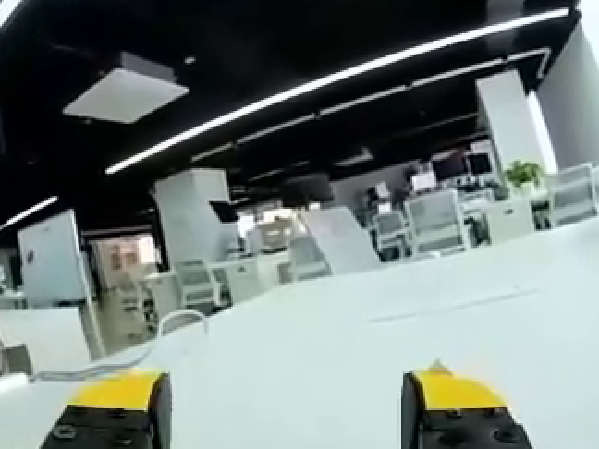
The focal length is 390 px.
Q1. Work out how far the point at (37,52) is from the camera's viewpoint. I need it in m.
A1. 2.47 m

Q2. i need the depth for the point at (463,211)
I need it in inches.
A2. 120 in

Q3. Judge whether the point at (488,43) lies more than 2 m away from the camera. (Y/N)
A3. Y

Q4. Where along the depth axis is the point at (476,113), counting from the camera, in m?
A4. 5.17 m

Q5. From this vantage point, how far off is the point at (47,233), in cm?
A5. 235 cm

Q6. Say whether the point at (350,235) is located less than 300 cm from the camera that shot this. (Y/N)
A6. Y

